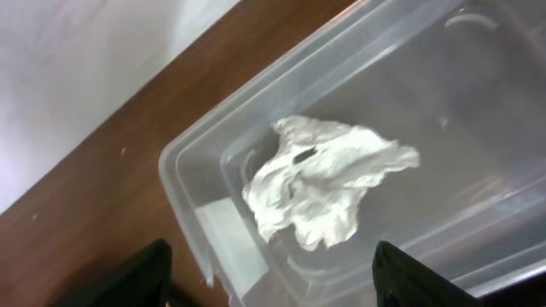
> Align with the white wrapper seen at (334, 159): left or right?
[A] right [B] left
[A] right
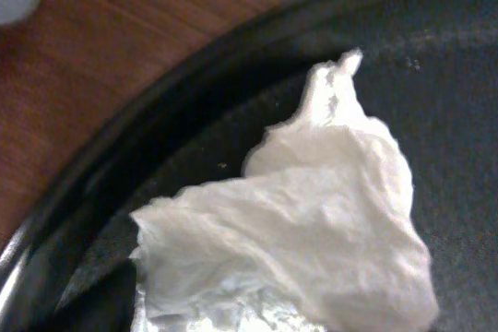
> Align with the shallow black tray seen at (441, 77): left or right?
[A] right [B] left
[A] right
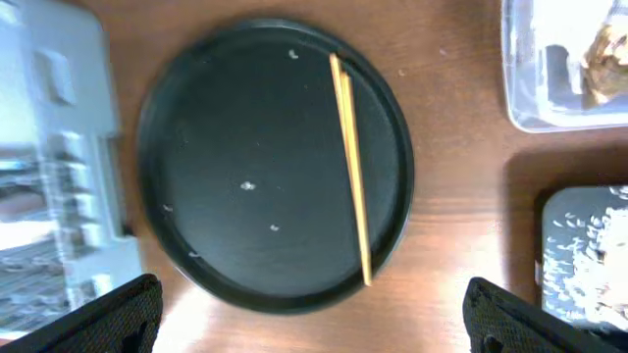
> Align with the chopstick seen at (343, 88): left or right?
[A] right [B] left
[A] right
